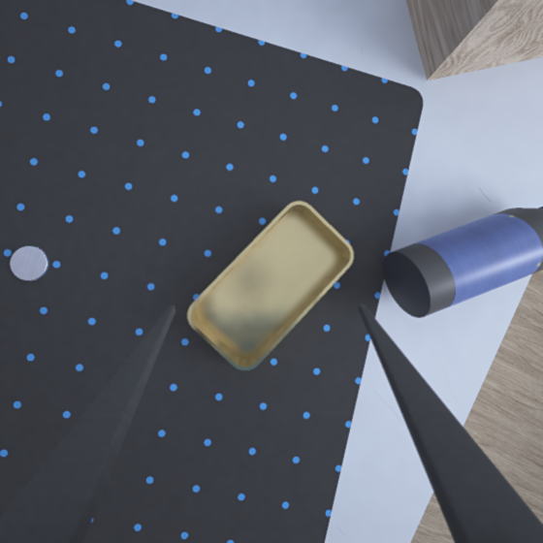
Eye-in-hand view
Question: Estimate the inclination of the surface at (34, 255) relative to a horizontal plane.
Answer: 0 deg

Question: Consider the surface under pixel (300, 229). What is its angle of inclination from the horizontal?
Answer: 0 deg

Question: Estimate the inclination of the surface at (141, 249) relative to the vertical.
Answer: 90 deg

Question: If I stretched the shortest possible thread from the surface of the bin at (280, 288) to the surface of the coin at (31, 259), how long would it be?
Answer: 9 cm

